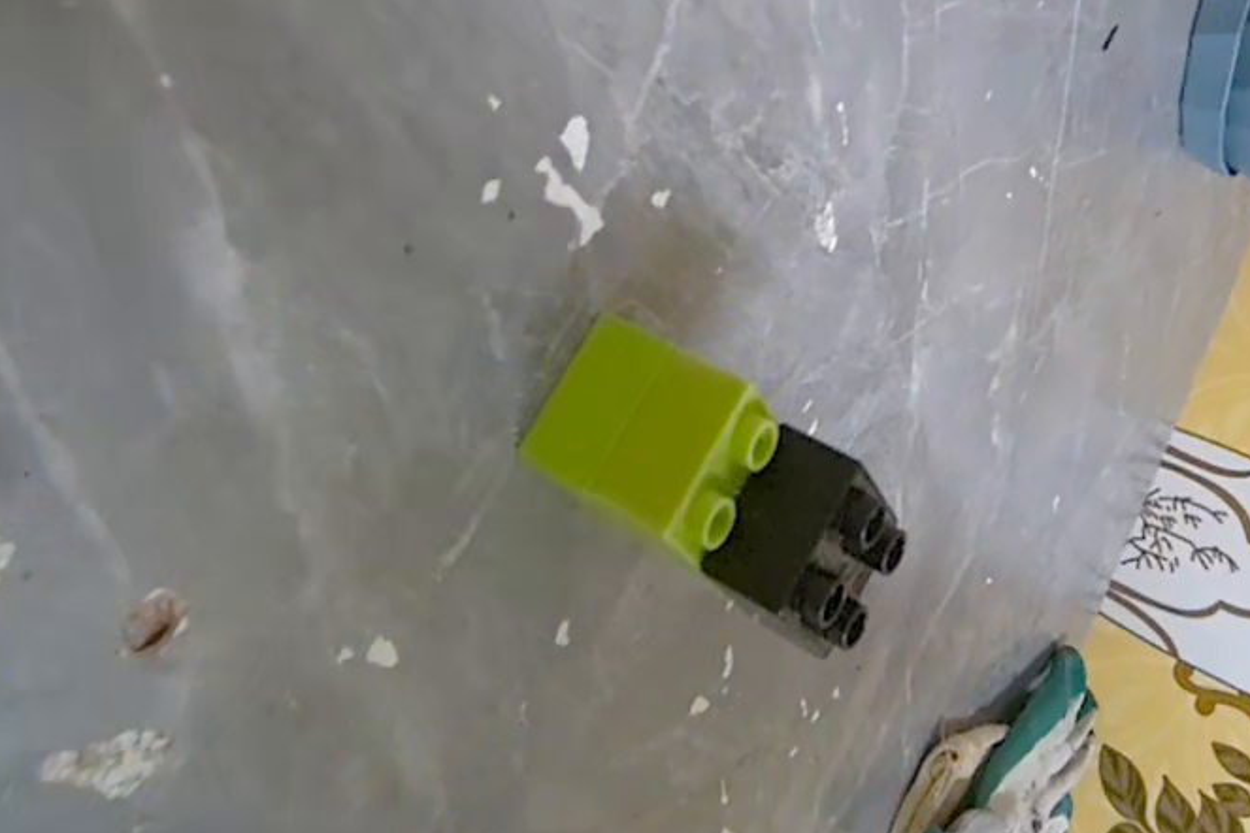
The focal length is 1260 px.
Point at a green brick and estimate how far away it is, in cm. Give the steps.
Pixel: (655, 432)
Endpoints: (565, 376), (738, 487)
Size in the image = √((738 − 565)² + (487 − 376)²) = 206 px
Real size ≈ 4.0 cm
Distance from the camera = focal length × real size ÷ size in the image = 1260 × 4.0 ÷ 206 = 24.5 cm
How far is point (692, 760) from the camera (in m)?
0.36
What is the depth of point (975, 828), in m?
0.55
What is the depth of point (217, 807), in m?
0.21
